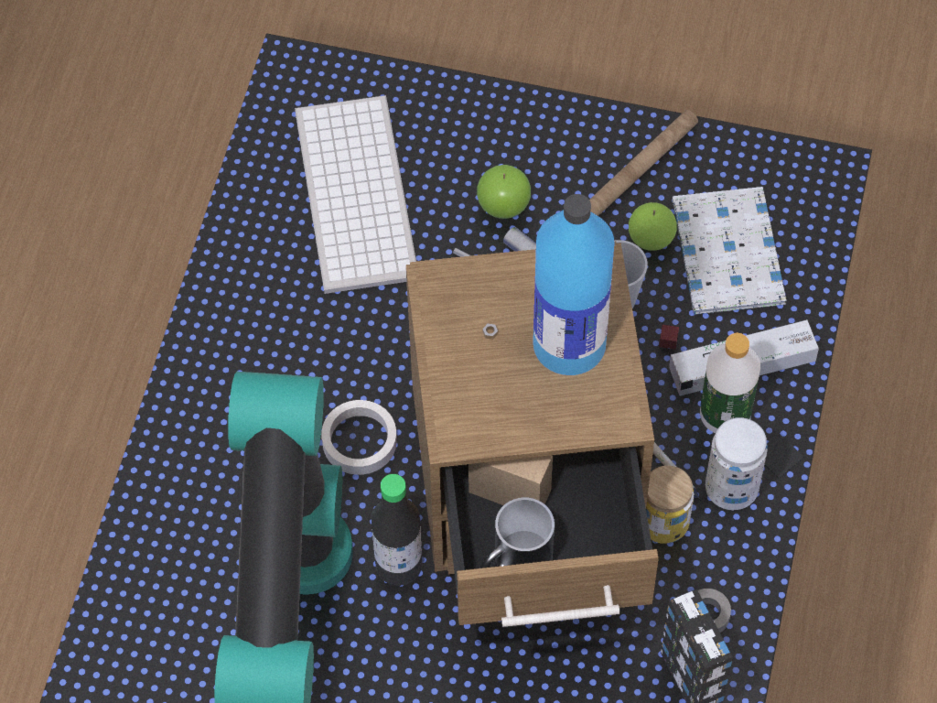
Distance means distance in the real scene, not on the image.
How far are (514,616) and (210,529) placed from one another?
504 mm

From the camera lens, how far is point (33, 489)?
14.094 ft

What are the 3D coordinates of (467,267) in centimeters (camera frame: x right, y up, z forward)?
(-0.2, 10.3, 314.2)

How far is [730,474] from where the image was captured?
10.591 ft

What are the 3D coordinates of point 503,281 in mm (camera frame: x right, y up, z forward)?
(43, 86, 3132)

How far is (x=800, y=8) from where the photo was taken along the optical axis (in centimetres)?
476.6

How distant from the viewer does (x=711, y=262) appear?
3.490 meters

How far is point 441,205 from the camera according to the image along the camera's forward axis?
3.549 m

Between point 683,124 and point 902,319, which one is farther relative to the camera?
point 902,319

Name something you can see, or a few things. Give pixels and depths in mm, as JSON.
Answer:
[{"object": "bottle", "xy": [572, 288], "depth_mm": 2889}]

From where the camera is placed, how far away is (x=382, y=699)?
319.8 centimetres

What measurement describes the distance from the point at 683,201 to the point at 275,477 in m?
0.970

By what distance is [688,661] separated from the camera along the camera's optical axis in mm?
3099

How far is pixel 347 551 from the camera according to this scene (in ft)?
10.688

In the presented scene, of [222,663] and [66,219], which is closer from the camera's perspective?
[222,663]

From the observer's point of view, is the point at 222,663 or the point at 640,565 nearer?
the point at 222,663

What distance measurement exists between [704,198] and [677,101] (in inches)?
45.48

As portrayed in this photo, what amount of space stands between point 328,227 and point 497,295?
46.3cm
